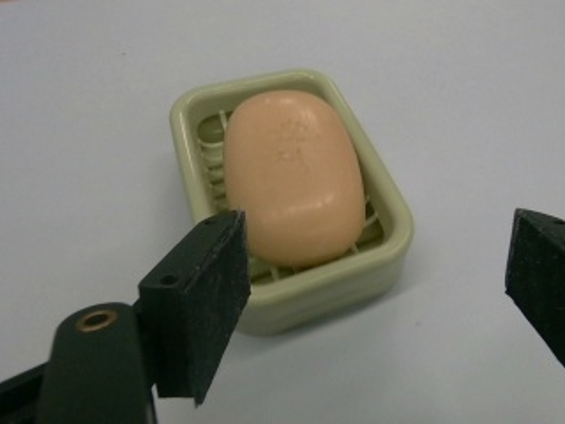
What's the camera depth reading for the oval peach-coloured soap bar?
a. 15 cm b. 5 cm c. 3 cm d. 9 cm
a
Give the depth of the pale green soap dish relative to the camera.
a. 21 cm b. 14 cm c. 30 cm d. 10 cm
b
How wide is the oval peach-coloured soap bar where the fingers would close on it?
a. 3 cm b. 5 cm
b
